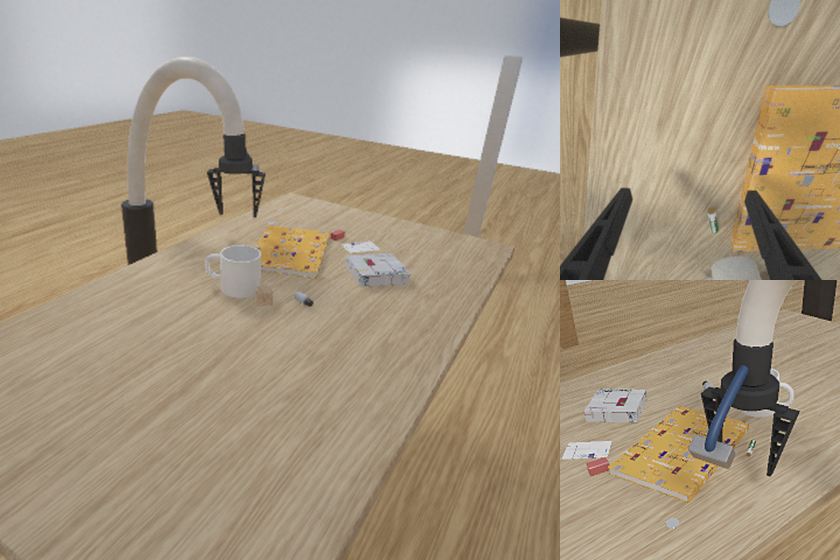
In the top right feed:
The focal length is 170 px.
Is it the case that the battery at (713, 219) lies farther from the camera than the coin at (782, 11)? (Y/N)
Y

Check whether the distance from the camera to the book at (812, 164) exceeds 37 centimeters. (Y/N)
N

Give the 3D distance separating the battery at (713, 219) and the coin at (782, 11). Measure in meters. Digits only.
0.217

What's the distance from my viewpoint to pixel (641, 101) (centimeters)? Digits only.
13.7

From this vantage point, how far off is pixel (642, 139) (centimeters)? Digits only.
15.7

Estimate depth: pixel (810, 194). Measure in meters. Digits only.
0.198

